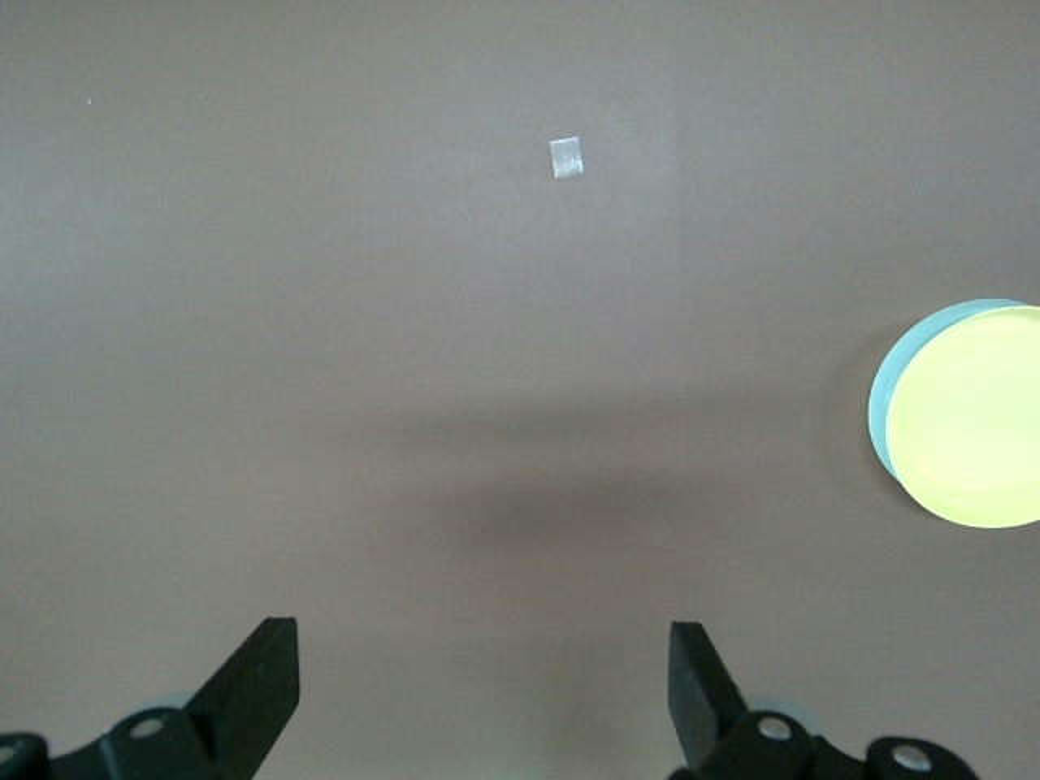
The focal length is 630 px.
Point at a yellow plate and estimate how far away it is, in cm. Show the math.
Pixel: (962, 426)
Edges: (962, 320), (962, 524)
Size in pixels = 524 − 320 = 204 px
Physical size ≈ 18.0 cm
Depth = focal length × physical size / size in pixels = 630 × 18.0 / 204 = 55.6 cm
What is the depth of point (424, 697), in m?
0.65
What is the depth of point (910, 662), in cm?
59.9
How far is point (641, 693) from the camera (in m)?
0.63
